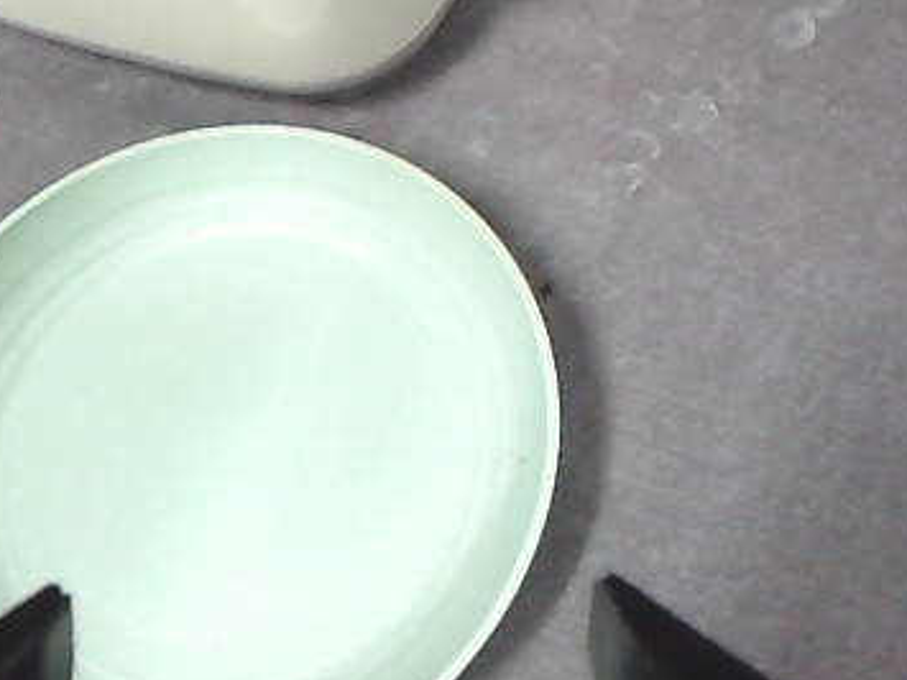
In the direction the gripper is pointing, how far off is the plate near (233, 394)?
Close to 21.4cm.
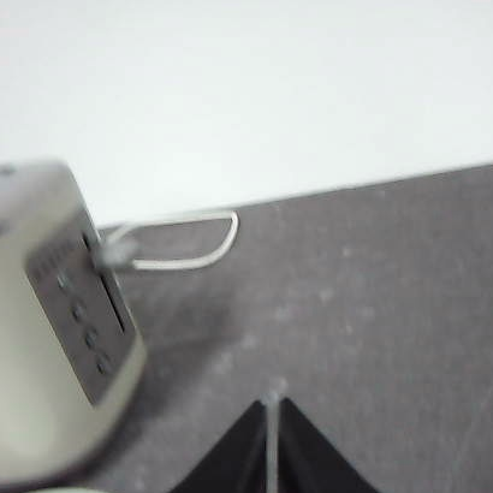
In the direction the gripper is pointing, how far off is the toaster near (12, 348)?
Close to 17.0cm.
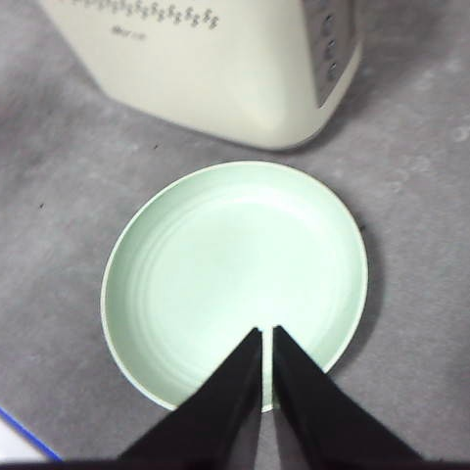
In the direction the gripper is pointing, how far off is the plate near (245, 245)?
Close to 22.7cm.
